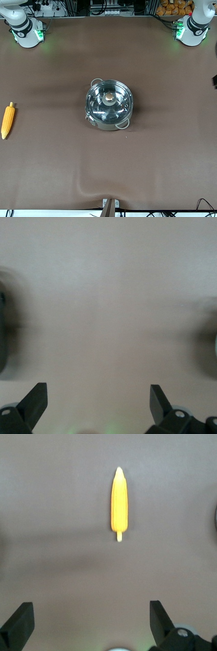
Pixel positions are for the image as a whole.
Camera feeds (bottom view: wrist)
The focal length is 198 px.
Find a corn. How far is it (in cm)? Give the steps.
Position in the image: (119, 505)
Endpoints: (119, 466), (119, 541)
Apparent size = 541 - 466 = 75 px
Real size ≈ 21.8 cm
Distance = focal length * real size / apparent size = 198 * 21.8 / 75 = 57.6 cm
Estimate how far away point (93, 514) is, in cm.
60.4
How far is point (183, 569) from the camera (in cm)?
62.2
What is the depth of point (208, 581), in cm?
62.6
